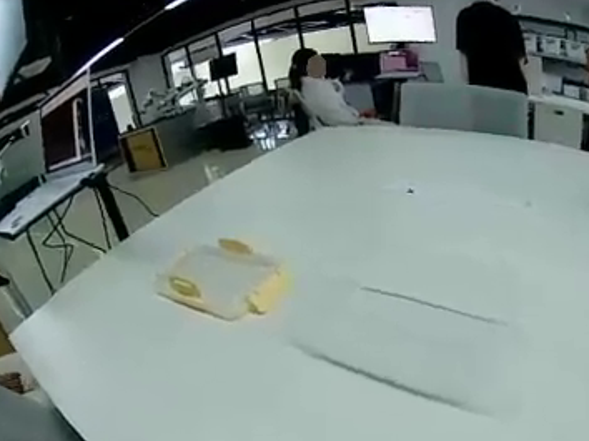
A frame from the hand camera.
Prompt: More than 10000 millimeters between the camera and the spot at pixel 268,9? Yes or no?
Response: no

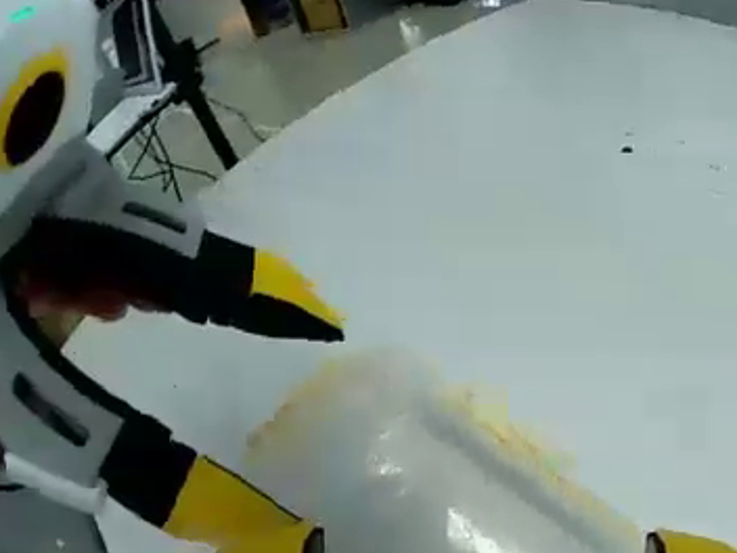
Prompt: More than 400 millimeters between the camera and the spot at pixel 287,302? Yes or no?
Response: no

